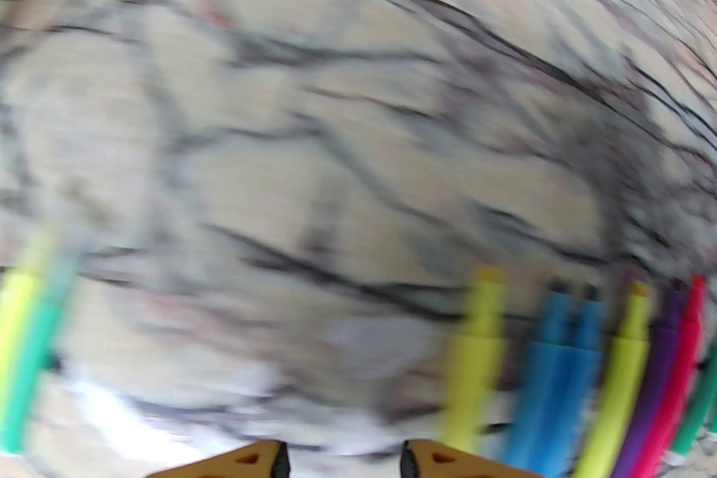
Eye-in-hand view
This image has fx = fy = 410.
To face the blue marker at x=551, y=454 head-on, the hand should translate 7.8 cm right and 5.3 cm down.
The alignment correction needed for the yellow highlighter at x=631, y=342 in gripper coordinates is 11.8 cm right and 2.1 cm down.
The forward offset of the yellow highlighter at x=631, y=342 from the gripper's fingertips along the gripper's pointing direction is 3.8 cm.
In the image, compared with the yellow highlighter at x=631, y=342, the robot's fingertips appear lower.
